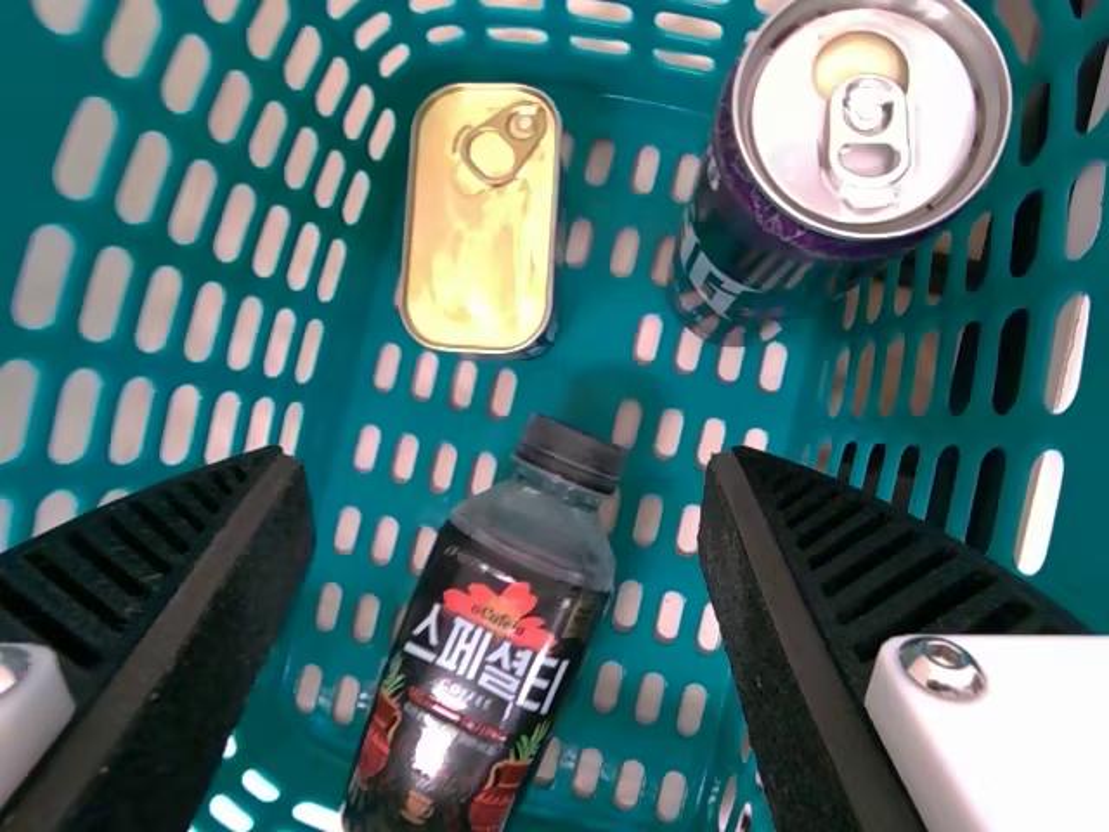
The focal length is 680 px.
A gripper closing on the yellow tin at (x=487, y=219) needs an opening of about 5.5 cm.
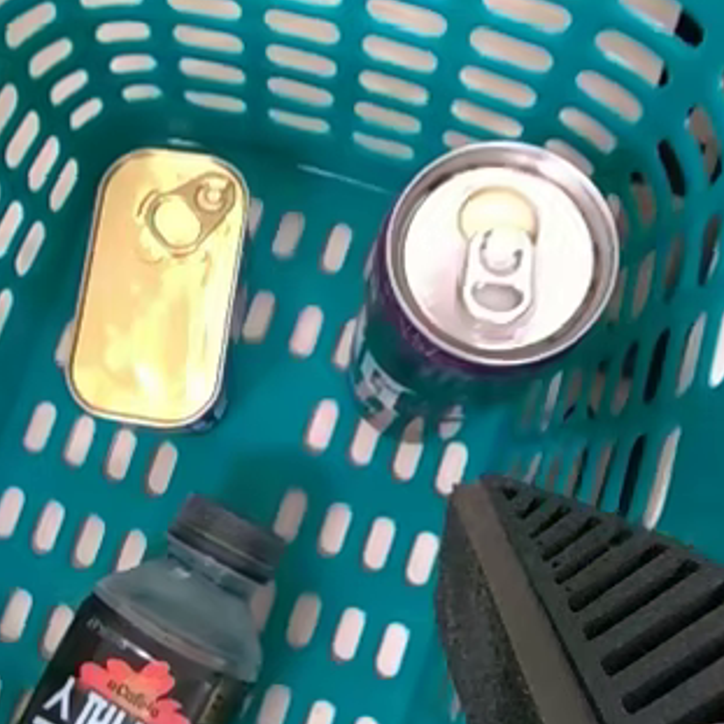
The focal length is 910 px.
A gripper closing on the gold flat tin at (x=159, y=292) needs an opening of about 5.6 cm.
